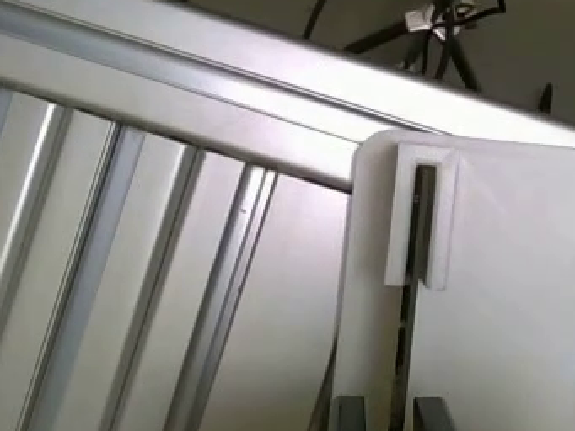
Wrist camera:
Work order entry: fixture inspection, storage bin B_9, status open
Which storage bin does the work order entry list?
B_9
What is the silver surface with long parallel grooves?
A ribbed metal table
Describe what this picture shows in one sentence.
A close view from above shows a smooth white piece with a raised slot holding a thin dark strip, resting on a grooved silver metal surface, with dark gripper tips at the bottom edge.
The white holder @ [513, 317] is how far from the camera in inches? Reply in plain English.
Maybe 7.1 in.
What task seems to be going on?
Gripping or placing a thin strip at a slot
